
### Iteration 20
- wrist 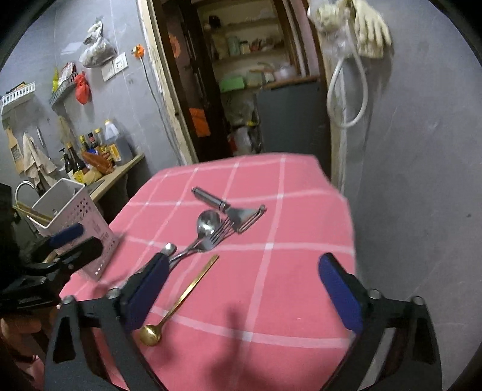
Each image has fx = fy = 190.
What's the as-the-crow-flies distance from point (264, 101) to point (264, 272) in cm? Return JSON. {"value_cm": 102.7}
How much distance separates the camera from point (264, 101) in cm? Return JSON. {"value_cm": 96.2}
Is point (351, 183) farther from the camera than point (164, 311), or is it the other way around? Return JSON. {"value": "point (351, 183)"}
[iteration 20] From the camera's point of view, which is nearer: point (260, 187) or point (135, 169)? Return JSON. {"value": "point (260, 187)"}

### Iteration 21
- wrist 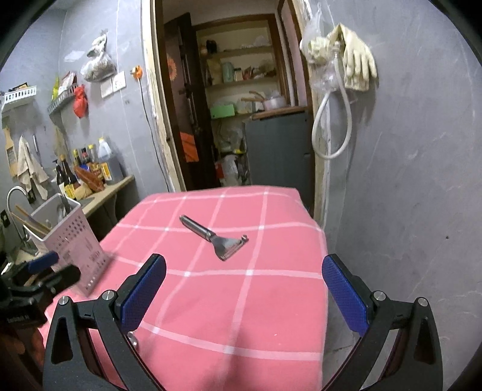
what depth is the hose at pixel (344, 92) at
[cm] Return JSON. {"value_cm": 48.8}
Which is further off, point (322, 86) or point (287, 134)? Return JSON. {"value": "point (287, 134)"}
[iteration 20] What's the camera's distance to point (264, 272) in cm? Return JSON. {"value_cm": 18.9}
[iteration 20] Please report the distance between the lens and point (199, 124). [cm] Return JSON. {"value_cm": 145.9}
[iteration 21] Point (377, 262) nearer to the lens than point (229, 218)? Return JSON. {"value": false}
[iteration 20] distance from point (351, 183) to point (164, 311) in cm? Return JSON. {"value_cm": 92.9}
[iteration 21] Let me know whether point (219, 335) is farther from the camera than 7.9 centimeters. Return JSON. {"value": true}
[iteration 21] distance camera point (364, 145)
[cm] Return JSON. {"value_cm": 56.9}
